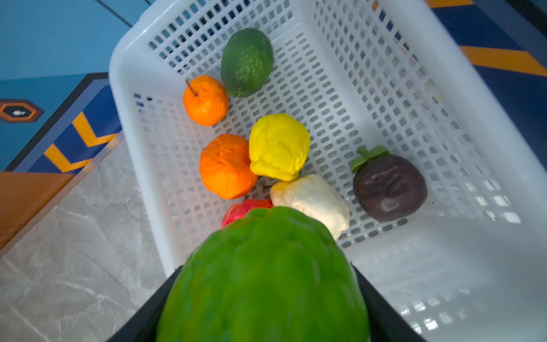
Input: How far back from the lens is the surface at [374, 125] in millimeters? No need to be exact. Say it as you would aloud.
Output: Two hundred fourteen millimetres.
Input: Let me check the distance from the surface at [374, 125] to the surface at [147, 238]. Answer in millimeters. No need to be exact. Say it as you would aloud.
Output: Three hundred sixty-nine millimetres.
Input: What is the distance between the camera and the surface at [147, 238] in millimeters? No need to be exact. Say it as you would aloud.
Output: Three hundred eighteen millimetres.
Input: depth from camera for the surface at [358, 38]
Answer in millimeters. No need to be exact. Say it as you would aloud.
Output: One hundred eighty-five millimetres.
